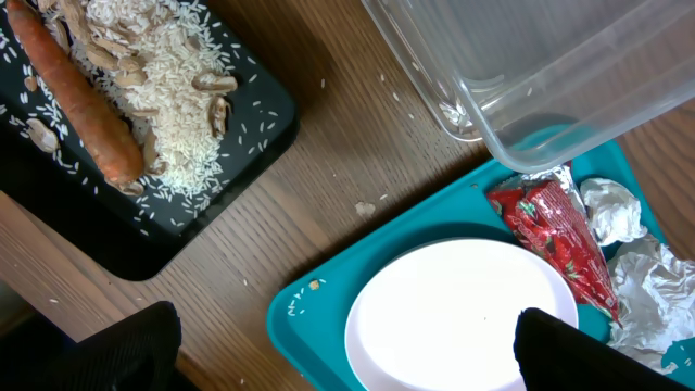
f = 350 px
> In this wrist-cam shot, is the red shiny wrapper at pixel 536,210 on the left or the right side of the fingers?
right
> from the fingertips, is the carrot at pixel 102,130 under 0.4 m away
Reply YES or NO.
YES
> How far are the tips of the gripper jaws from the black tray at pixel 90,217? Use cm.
approximately 26.1 cm
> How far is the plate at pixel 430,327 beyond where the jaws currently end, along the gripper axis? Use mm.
approximately 152 mm
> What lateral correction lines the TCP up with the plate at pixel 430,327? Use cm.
right by 7.1 cm
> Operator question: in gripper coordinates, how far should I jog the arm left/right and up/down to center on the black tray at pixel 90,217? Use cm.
left by 19.7 cm and down by 6.0 cm
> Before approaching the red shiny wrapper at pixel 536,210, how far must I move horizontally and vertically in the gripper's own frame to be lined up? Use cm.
right by 12.8 cm and down by 4.1 cm
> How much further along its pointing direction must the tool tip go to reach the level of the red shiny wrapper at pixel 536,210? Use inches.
approximately 5.5 in
